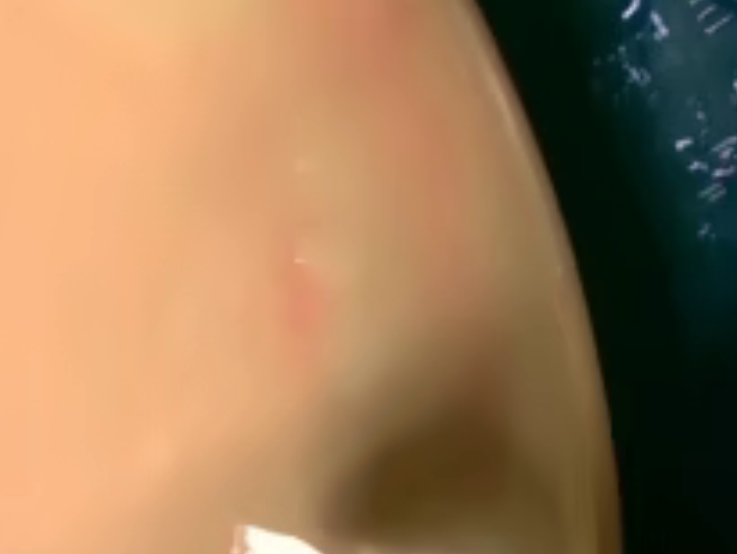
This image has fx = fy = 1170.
Relative to the camera, the surface at x=231, y=282 sits at a depth of 104 millimeters.
From the viewpoint of this photo, the surface at x=275, y=415 is 105 millimeters away.
Judging by eye, the surface at x=490, y=242 is 94 millimeters from the camera.
Judging by eye, the surface at x=354, y=433 is 102 millimeters from the camera.
The surface at x=490, y=242 and the surface at x=354, y=433 are 21 millimeters apart.
The distance separating the surface at x=231, y=282 and the surface at x=98, y=494 is roughly 28 millimeters.
Looking through the camera, the surface at x=188, y=120 is about 101 millimeters away.
The surface at x=275, y=415 and the surface at x=188, y=120 are 27 millimeters apart.
